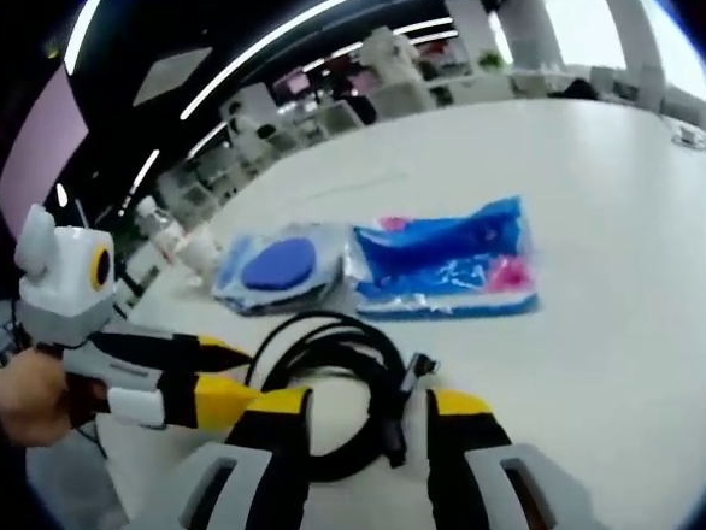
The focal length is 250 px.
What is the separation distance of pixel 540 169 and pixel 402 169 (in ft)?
0.70

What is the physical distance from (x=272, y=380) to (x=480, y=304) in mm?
151

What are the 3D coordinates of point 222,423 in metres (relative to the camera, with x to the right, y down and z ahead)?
(-0.080, 0.093, 0.116)

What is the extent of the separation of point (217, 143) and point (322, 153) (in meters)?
4.93

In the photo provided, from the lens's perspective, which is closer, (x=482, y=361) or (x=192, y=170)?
(x=482, y=361)

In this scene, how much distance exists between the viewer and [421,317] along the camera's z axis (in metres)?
0.17

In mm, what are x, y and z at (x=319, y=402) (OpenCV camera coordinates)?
(-22, 88, 145)

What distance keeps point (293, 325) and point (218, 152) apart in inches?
218.86

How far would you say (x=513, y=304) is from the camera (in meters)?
0.14

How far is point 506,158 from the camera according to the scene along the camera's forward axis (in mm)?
293

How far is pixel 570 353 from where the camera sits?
0.10 metres

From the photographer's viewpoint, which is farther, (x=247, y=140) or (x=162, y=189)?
(x=162, y=189)

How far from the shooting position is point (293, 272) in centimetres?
25.2

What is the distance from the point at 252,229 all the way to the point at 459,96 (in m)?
2.82

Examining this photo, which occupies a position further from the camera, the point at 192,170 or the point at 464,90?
the point at 192,170

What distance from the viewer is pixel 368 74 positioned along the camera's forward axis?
206.6cm

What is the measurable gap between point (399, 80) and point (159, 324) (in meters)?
2.54

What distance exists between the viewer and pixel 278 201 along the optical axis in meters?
0.53

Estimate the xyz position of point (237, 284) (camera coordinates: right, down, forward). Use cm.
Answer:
(-14.4, 2.3, 29.7)

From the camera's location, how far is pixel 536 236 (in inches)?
6.76

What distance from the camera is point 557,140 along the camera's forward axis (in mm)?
288

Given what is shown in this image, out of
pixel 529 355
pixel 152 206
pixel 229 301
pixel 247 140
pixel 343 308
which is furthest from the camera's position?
pixel 247 140

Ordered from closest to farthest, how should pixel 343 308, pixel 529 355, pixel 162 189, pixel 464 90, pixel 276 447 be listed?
pixel 276 447 < pixel 529 355 < pixel 343 308 < pixel 464 90 < pixel 162 189
